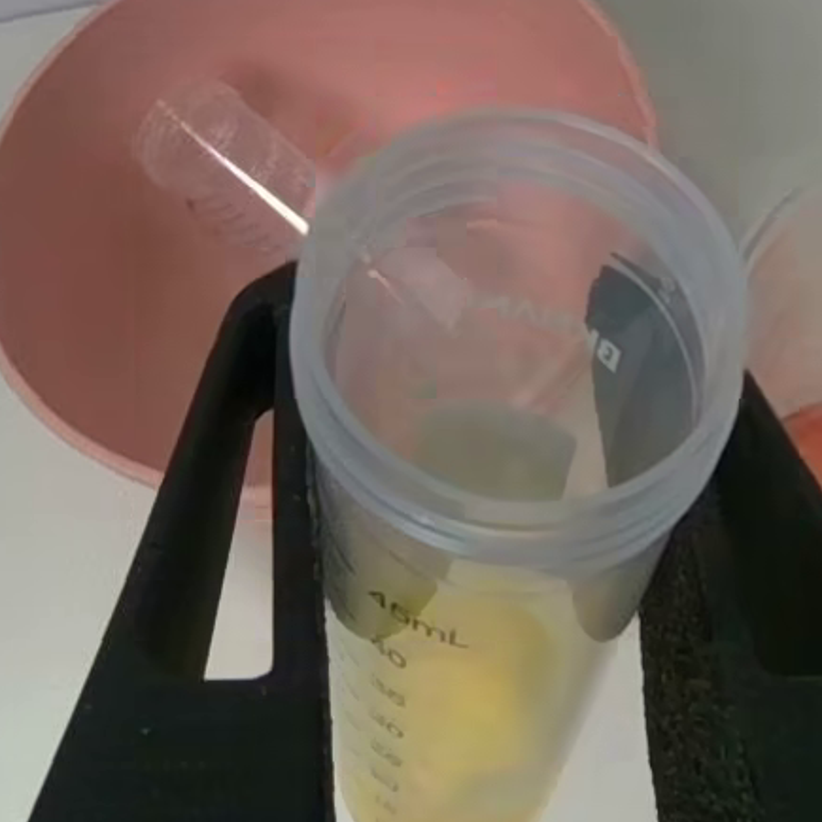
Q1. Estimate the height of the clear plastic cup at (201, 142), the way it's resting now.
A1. It stands 0.057m high.

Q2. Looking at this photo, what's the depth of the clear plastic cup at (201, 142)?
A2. Close to 0.301m.

